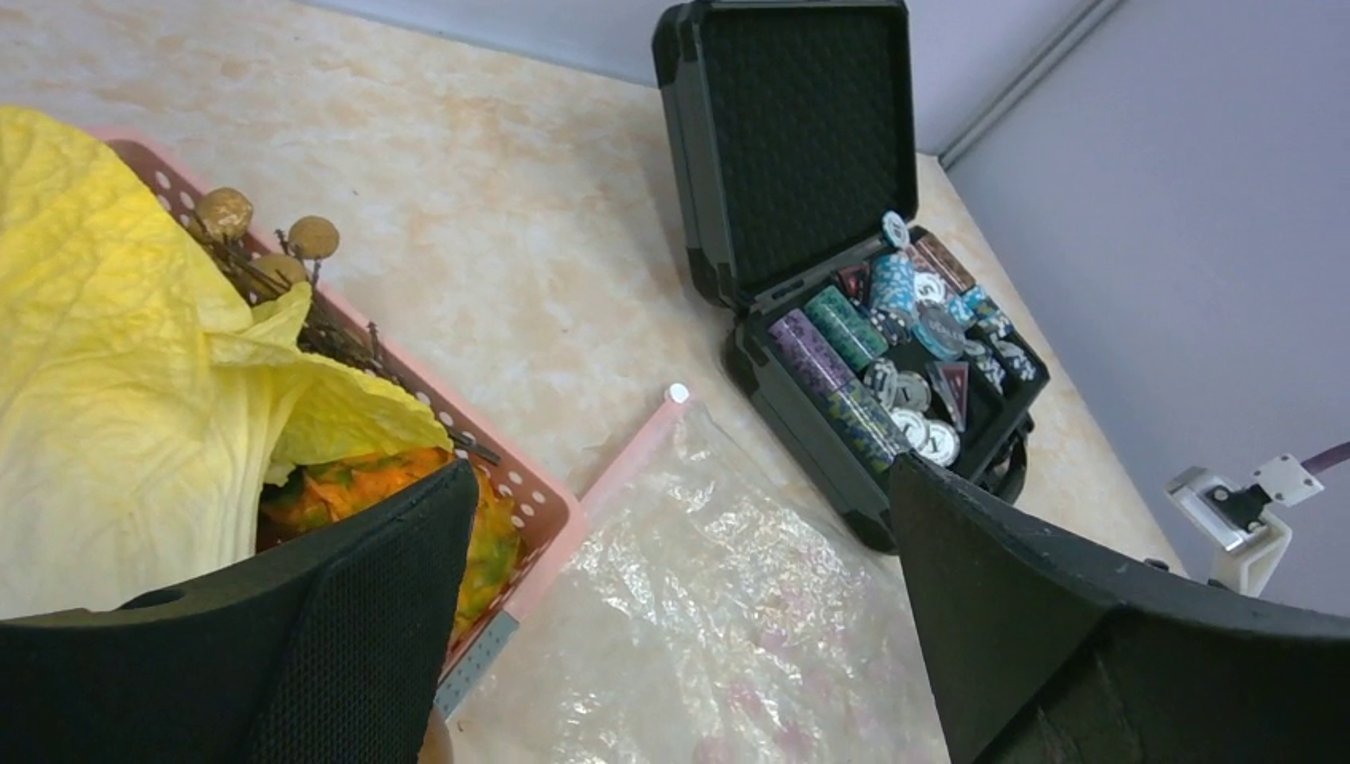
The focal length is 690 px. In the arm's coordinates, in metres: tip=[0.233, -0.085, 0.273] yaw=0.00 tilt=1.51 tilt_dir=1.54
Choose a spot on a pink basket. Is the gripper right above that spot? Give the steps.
Pink basket: at (550, 521)
Going straight down, the gripper lands at: (484, 665)
Offset right in the picture: about 0.024 m
Offset up in the picture: about 0.076 m
Picture right, in the arm's axes = (cos(yaw), sin(yaw)) = (cos(0.00), sin(0.00)) = (1.000, 0.000)
Picture up, in the arm's axes = (-sin(yaw), cos(yaw)) = (0.000, 1.000)
Move = offset right * picture right + offset up * picture up = 0.024 * (1.000, 0.000) + 0.076 * (0.000, 1.000) = (0.024, 0.076) m
Goal = tip + move = (0.233, -0.085) + (0.024, 0.076) = (0.257, -0.009) m
Distance to move = sqrt(0.024^2 + 0.076^2) = 0.080 m
Lined up (within 0.02 m)? 0.080 >= 0.02, so no
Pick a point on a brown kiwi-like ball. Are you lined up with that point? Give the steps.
Brown kiwi-like ball: at (222, 207)
Going straight down, the gripper lands at: (484, 665)
Offset right in the picture: about -0.155 m
Offset up in the picture: about 0.169 m
Picture right, in the arm's axes = (cos(yaw), sin(yaw)) = (cos(0.00), sin(0.00)) = (1.000, 0.000)
Picture up, in the arm's axes = (-sin(yaw), cos(yaw)) = (0.000, 1.000)
Move = offset right * picture right + offset up * picture up = -0.155 * (1.000, 0.000) + 0.169 * (0.000, 1.000) = (-0.155, 0.169) m
Goal = tip + move = (0.233, -0.085) + (-0.155, 0.169) = (0.078, 0.084) m
Distance to move = sqrt((-0.155)^2 + 0.169^2) = 0.229 m
Lined up (within 0.02 m)? 0.229 >= 0.02, so no
